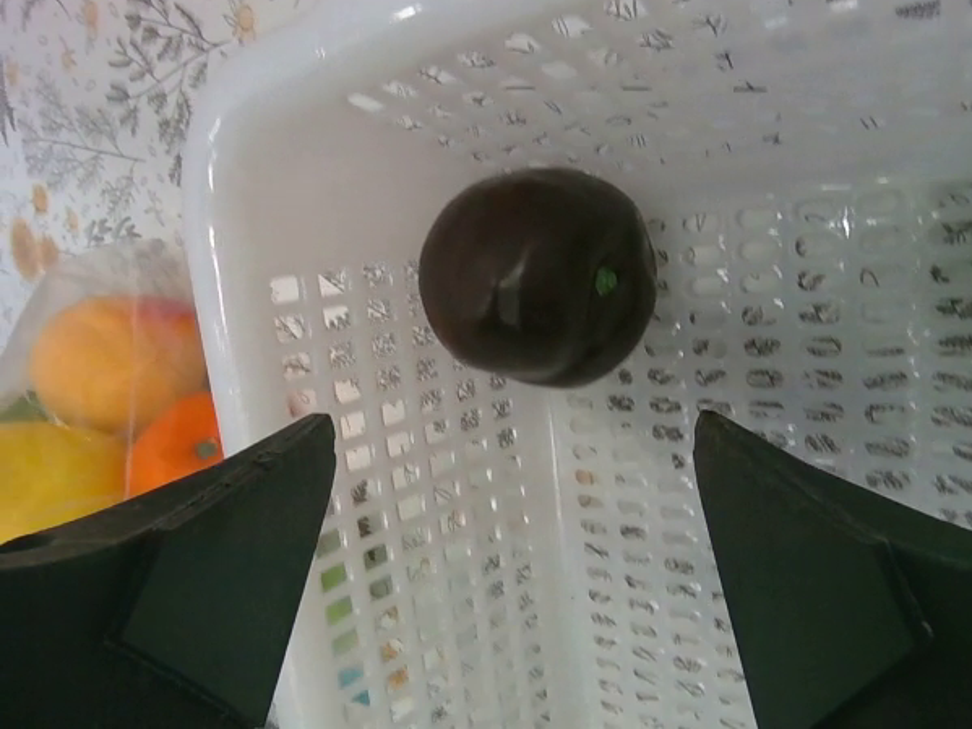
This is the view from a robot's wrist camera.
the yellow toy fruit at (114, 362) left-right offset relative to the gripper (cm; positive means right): -19
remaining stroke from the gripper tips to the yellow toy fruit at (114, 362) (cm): 10
